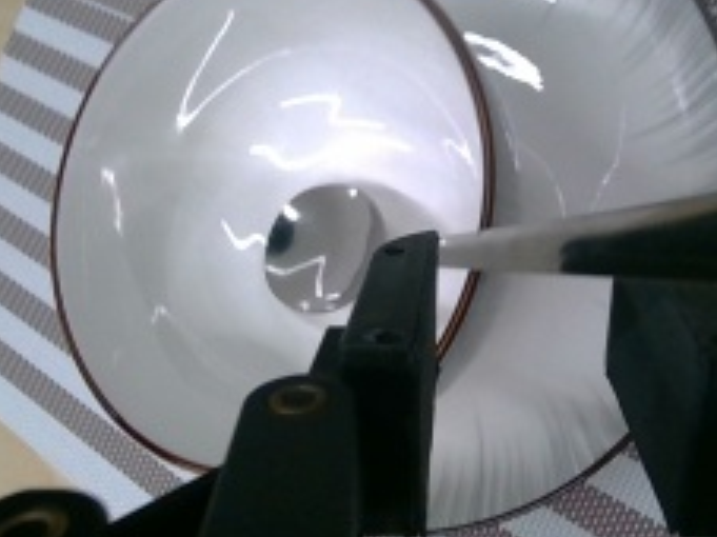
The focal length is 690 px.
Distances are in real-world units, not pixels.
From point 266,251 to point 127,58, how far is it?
6.2 centimetres

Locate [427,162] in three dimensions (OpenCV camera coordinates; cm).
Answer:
(1.9, -2.9, 18.4)

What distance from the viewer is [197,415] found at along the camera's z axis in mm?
169

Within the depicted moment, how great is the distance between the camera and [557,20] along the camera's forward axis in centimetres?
18.6

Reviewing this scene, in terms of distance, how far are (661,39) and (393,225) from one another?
0.085m

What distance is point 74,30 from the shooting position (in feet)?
0.973

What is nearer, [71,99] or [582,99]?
[582,99]

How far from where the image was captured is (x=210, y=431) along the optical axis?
165 mm

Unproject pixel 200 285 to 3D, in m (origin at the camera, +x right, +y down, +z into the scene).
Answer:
(-0.042, 0.004, 0.194)

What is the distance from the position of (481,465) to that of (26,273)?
20.4 centimetres

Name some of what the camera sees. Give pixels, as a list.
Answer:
- spoon [674, 235]

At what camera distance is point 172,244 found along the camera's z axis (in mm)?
189

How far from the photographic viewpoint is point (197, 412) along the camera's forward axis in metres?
0.170

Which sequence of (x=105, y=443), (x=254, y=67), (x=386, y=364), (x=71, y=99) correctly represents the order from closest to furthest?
1. (x=386, y=364)
2. (x=254, y=67)
3. (x=105, y=443)
4. (x=71, y=99)

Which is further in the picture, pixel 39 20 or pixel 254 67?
pixel 39 20

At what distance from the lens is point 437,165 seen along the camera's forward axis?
182 mm

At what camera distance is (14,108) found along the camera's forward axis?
1.010ft

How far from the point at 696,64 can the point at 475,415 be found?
0.106 meters
